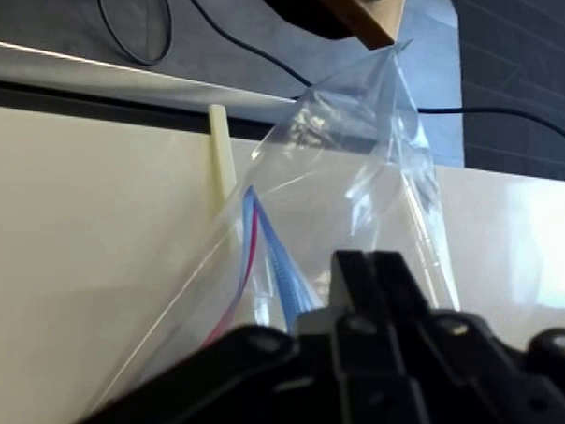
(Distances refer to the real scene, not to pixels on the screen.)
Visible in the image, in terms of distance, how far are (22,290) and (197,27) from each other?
125.6 centimetres

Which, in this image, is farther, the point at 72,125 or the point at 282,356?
the point at 72,125

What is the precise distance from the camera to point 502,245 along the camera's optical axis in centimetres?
60.0

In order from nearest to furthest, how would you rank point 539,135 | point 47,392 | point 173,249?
point 47,392 → point 173,249 → point 539,135

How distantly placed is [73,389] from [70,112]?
0.398ft

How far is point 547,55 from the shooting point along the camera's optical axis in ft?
10.647

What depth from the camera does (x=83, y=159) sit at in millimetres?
285

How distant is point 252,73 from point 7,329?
1.357 meters

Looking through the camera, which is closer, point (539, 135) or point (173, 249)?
point (173, 249)

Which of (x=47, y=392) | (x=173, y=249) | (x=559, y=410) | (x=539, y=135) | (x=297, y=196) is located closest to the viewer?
(x=559, y=410)

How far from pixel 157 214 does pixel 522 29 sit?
10.019 ft

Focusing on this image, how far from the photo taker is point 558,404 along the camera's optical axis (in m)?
0.099

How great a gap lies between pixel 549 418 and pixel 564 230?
663mm

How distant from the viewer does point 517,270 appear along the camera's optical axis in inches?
24.46

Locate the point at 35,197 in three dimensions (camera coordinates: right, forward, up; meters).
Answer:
(-0.098, 0.267, 0.006)

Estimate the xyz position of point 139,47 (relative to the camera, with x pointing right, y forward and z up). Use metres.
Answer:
(-0.278, 1.325, 0.320)

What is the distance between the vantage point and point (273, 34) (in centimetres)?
163.5

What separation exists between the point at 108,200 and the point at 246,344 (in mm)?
190

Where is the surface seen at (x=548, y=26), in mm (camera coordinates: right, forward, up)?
(1226, 3286, 858)

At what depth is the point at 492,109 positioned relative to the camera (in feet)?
8.384

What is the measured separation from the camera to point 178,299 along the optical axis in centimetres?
31.5

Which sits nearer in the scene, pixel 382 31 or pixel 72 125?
pixel 72 125

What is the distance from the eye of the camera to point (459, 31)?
259.8 centimetres
